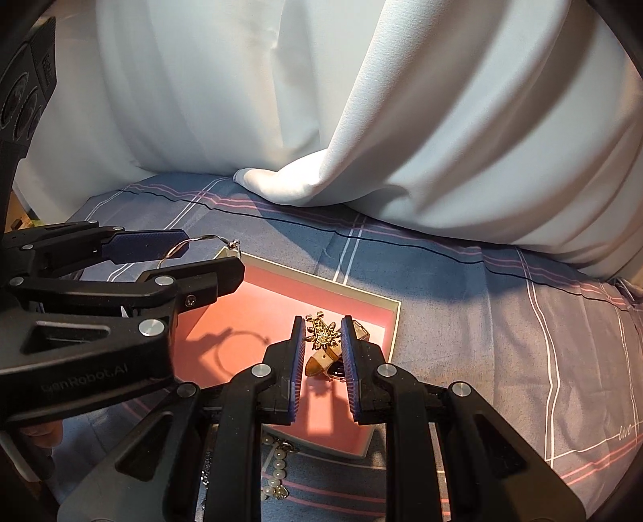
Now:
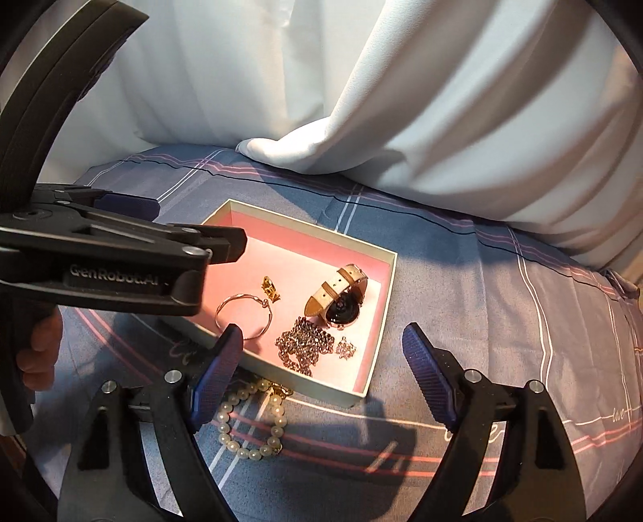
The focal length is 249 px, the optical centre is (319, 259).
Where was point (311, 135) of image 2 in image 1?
[307, 173]
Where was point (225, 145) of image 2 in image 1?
[223, 173]
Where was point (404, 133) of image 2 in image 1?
[407, 167]
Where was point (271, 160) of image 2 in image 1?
[268, 197]
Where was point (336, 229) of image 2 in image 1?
[337, 270]
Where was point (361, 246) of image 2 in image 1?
[364, 296]
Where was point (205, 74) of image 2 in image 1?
[194, 104]
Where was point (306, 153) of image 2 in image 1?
[301, 194]
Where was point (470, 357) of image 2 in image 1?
hidden
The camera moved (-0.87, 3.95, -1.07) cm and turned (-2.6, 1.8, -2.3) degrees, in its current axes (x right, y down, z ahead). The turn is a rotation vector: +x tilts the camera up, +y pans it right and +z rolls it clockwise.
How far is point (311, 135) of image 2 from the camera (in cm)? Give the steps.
Match in image 1: (307, 173)
Lens distortion: too large to triangulate
Estimated depth ≈ 26.6 cm
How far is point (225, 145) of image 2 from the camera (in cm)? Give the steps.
Match in image 1: (223, 173)
Lens distortion: too large to triangulate
Estimated depth ≈ 48.9 cm
